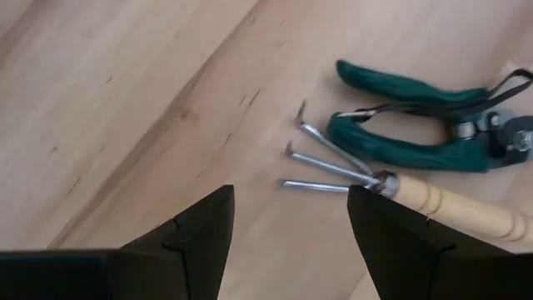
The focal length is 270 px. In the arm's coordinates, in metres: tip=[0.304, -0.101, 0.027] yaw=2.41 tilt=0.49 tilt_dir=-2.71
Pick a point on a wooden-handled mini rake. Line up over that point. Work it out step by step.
Wooden-handled mini rake: at (366, 174)
Spot straight below the gripper: (273, 194)
Error right in the picture: about 0.052 m
Error up in the picture: about 0.011 m
Picture right, in the arm's axes = (cos(yaw), sin(yaw)) = (cos(2.41), sin(2.41)) = (-0.744, 0.668)
Picture up, in the arm's axes = (-sin(yaw), cos(yaw)) = (-0.668, -0.744)
Move = error right * picture right + error up * picture up = 0.052 * (-0.744, 0.668) + 0.011 * (-0.668, -0.744) = (-0.046, 0.027) m
New position = tip + move = (0.304, -0.101) + (-0.046, 0.027) = (0.258, -0.074) m
Distance to move = sqrt((-0.046)^2 + 0.027^2) = 0.053 m
Lined up to begin with (within 0.02 m)? 0.053 >= 0.02, so no
